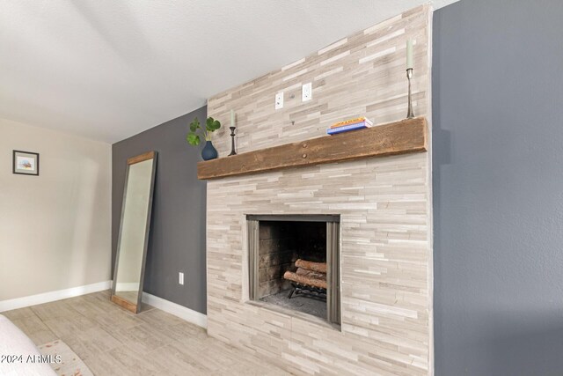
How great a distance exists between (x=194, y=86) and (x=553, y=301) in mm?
2609

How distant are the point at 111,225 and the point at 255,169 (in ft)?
10.3

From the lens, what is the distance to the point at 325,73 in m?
1.86

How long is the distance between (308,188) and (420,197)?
0.68 meters

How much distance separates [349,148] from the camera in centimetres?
160

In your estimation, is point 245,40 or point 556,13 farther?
point 245,40

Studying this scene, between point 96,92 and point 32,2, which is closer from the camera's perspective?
point 32,2

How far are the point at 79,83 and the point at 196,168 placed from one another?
1157 millimetres

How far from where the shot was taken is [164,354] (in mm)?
2176

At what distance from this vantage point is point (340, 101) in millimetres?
1784

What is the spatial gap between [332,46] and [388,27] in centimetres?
36

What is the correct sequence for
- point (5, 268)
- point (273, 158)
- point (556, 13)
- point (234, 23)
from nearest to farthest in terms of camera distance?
point (556, 13) → point (234, 23) → point (273, 158) → point (5, 268)

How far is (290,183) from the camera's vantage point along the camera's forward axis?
1.95m

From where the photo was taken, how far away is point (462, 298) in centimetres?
141

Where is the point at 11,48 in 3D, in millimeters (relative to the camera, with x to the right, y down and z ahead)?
(-1707, -880, 1806)

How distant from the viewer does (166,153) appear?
10.6 feet

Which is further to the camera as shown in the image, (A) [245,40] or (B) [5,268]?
(B) [5,268]

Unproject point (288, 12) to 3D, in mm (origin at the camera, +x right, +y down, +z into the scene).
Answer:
(41, -949, 1546)

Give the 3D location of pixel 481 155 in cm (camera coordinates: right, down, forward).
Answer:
(97, -16, 138)

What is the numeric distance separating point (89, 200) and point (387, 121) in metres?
3.99

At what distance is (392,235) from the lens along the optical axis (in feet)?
4.98

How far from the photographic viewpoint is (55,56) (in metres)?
1.91

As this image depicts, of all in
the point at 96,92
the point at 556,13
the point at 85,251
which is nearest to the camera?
the point at 556,13
